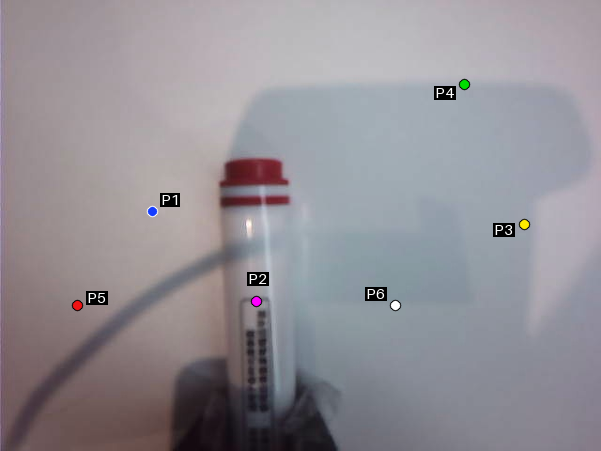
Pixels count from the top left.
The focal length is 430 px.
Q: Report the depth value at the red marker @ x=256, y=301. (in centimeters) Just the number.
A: 8.7
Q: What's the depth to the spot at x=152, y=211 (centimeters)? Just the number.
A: 10.4
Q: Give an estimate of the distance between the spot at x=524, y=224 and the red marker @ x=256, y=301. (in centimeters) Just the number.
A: 6.6
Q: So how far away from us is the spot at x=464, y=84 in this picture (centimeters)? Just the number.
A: 10.1
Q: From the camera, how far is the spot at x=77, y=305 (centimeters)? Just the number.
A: 10.6
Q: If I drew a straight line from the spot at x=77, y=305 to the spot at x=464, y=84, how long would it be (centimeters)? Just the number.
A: 10.7
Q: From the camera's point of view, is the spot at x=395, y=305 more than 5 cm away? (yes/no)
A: Yes
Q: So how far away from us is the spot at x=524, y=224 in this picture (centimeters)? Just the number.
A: 10.3
